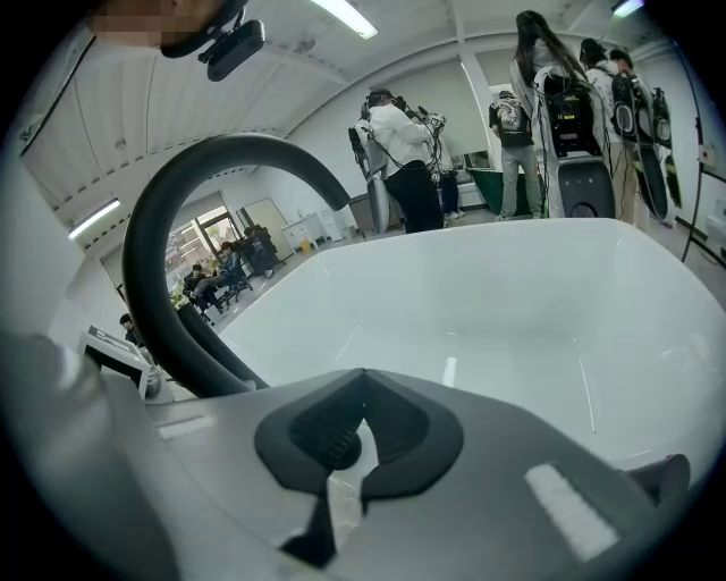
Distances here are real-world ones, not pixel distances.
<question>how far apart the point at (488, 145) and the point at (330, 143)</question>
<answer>107.1 inches</answer>
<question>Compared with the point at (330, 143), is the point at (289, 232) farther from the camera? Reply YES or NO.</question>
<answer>YES</answer>
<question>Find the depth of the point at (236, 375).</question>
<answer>6.4 inches</answer>
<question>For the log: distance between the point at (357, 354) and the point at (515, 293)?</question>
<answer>28.8 inches</answer>
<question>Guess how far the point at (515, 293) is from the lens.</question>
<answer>21.1 inches</answer>
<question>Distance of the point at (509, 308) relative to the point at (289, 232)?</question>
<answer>175.2 inches</answer>
